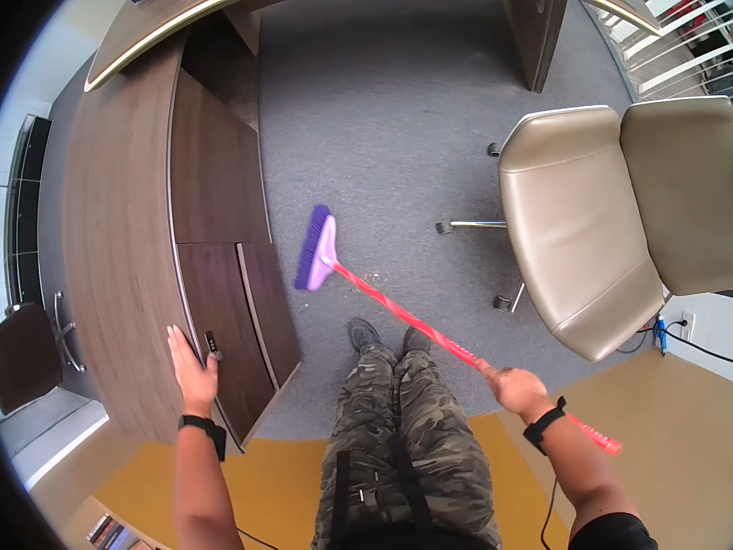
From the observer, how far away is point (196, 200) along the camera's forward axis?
0.554m

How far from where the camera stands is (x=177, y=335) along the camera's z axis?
0.450 m

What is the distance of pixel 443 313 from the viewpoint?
106.2 centimetres

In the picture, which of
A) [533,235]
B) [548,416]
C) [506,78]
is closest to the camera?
[548,416]

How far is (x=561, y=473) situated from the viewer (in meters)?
0.260

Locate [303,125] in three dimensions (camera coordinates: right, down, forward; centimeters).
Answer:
(-26.8, -60.0, 101.1)

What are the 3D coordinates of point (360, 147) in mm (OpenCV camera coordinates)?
(-34, -490, 1013)

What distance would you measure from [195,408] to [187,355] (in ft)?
0.356

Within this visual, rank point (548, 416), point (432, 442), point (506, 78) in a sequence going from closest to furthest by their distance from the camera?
point (548, 416), point (432, 442), point (506, 78)

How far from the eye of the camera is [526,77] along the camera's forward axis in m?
0.934

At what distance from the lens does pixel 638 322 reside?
47.7cm

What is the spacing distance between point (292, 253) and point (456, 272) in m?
0.637

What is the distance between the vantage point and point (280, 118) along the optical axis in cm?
101.2

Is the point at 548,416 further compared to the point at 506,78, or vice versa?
the point at 506,78

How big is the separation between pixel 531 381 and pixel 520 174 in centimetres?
45.9

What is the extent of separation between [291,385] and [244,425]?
0.592 metres

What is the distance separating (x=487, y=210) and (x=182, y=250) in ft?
3.376

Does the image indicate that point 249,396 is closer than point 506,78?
Yes

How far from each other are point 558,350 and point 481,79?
4.365 feet

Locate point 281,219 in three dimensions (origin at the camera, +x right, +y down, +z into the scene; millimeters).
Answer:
(-335, -212, 1054)

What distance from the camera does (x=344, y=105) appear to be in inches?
38.91

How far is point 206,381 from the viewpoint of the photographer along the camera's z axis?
414 millimetres
